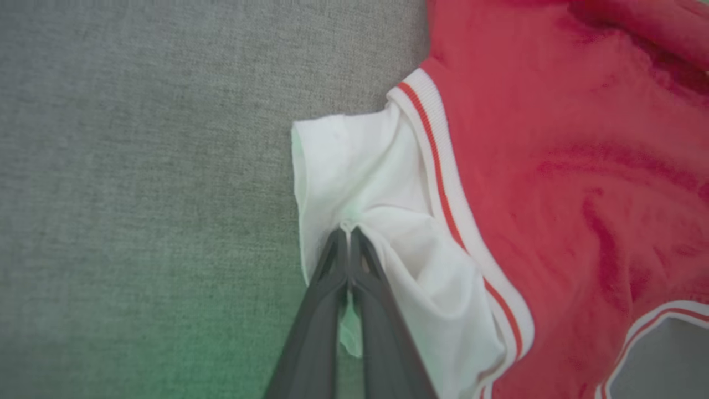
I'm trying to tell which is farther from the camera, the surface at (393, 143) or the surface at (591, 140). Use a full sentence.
Depth comparison of the surface at (393, 143) and the surface at (591, 140): the farther is the surface at (591, 140).
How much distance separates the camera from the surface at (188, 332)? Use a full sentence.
Measured from the camera, the surface at (188, 332) is 9 cm away.
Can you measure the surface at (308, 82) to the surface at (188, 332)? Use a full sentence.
Going straight from the surface at (308, 82) to the surface at (188, 332) covers 10 cm.
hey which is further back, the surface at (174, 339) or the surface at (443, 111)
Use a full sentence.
Of the surface at (174, 339) and the surface at (443, 111), the more remote from the camera is the surface at (443, 111).
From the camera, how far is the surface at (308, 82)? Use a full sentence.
In this image, the depth of the surface at (308, 82) is roughly 11 cm.
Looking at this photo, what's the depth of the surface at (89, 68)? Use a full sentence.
From the lens, the surface at (89, 68) is about 9 cm away.
